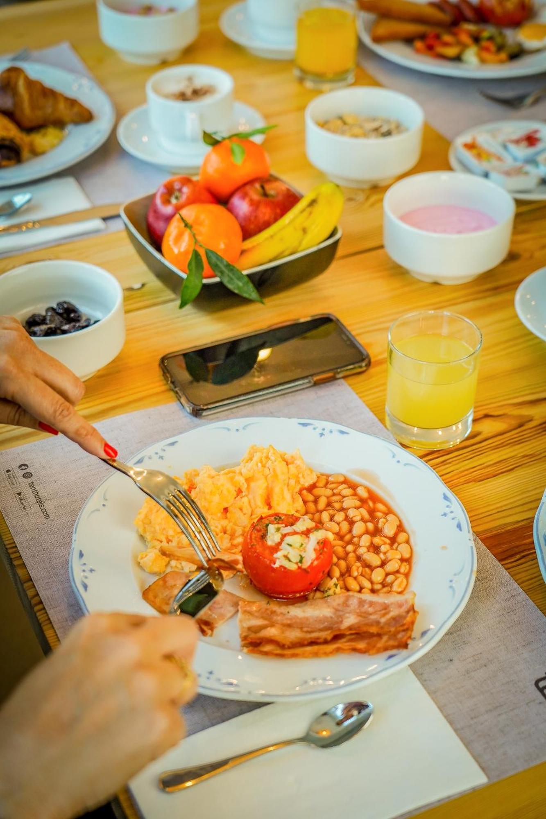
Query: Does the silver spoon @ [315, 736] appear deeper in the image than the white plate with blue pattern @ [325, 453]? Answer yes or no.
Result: no
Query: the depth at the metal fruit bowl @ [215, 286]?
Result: around 1062mm
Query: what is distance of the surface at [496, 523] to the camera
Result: around 905mm
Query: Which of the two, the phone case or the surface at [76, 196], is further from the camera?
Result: the surface at [76, 196]
